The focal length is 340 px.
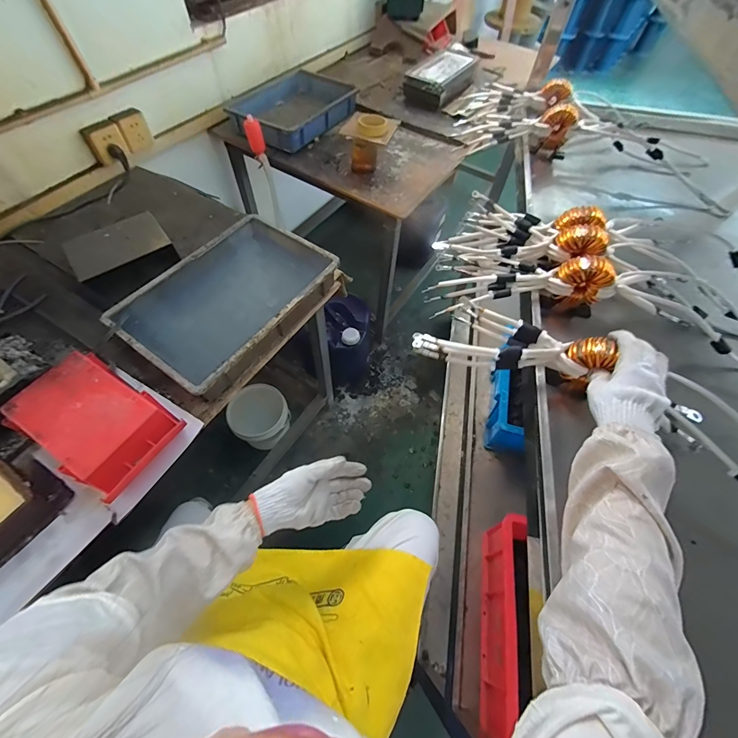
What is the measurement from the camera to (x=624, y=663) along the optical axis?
0.24 metres

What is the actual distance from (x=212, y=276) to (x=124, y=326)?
21.2 cm

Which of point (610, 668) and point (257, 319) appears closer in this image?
point (610, 668)

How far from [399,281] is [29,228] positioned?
5.332ft

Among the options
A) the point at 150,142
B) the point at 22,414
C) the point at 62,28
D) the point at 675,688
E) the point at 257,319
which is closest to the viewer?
the point at 675,688

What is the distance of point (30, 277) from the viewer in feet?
2.66

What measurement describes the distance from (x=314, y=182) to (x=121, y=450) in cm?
99.9

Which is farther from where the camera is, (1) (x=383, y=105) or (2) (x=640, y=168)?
(1) (x=383, y=105)

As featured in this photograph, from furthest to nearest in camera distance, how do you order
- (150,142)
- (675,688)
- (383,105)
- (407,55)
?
(407,55) → (383,105) → (150,142) → (675,688)

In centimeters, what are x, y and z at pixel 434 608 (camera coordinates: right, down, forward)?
(20.7, 75.7, 107.9)

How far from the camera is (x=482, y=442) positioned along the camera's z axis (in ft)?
3.05

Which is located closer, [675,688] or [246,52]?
[675,688]

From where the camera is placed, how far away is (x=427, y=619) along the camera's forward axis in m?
1.07

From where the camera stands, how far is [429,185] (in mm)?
1170

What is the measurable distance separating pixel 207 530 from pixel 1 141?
1.13m

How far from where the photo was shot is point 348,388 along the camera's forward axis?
163.7 cm

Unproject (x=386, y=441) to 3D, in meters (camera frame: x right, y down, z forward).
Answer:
(0.078, 0.327, 1.540)

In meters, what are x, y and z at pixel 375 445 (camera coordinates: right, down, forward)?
(0.027, 0.343, 1.523)

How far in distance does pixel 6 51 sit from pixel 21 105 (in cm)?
10.4

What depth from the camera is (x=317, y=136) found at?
128.5 centimetres

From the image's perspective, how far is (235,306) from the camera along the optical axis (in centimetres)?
75.6

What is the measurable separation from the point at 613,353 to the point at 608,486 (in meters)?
0.19

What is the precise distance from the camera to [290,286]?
785 millimetres
